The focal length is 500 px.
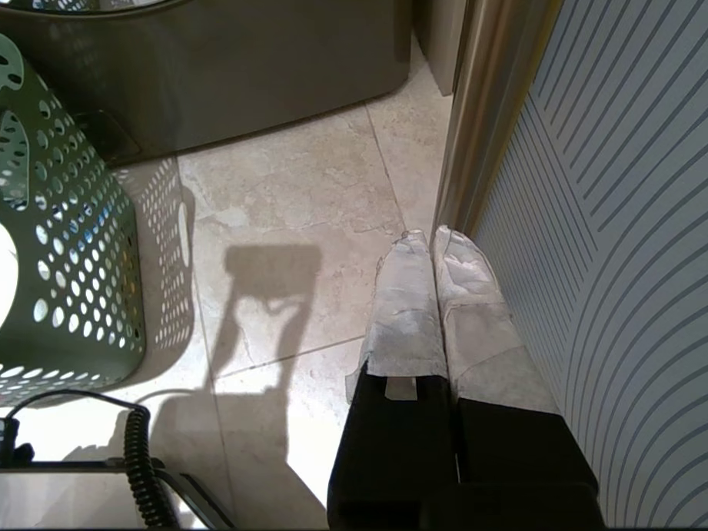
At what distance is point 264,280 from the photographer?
0.753 meters

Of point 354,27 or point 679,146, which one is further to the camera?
point 354,27

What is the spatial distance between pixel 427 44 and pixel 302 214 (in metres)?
0.346

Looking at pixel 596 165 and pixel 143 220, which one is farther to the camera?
pixel 143 220

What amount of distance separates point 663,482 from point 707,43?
0.231m

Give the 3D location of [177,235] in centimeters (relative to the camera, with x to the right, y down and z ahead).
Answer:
(-27.3, -4.7, 79.1)

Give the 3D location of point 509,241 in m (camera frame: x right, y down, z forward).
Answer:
(0.142, -0.022, 0.446)

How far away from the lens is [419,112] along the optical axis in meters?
0.829

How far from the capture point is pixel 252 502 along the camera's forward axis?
0.648 meters

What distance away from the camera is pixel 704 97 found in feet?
0.583

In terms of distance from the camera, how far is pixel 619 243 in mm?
260

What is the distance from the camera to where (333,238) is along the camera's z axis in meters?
0.766

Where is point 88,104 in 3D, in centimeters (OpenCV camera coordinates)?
(-35.7, -21.7, 69.1)

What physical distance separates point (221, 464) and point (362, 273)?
322 mm

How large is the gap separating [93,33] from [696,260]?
653 mm

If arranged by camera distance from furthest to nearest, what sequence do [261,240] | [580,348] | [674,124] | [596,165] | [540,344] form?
[261,240], [540,344], [580,348], [596,165], [674,124]

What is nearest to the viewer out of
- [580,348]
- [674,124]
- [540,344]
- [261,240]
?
[674,124]

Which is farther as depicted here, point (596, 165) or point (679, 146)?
point (596, 165)

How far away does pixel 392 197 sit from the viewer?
781 mm

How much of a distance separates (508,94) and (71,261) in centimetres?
48.3

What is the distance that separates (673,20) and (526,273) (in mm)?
256

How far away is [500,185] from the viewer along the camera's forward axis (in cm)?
43.1

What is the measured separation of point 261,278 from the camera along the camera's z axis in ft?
2.477
